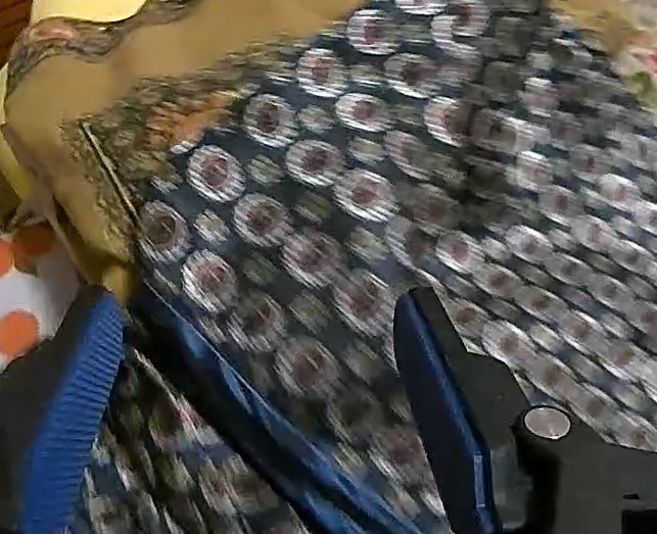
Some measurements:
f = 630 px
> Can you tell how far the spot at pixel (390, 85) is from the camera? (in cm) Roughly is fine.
About 20 cm from the camera.
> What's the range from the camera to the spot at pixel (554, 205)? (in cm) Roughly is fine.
The camera is 22 cm from the spot at pixel (554, 205).
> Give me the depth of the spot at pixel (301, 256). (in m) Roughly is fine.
Estimated at 0.18 m.
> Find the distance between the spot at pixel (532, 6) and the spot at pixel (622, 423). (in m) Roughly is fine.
I'd say 0.15 m.
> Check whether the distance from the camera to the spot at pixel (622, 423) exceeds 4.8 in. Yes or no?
Yes.
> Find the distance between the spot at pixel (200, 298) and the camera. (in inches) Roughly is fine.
I'd say 7 in.
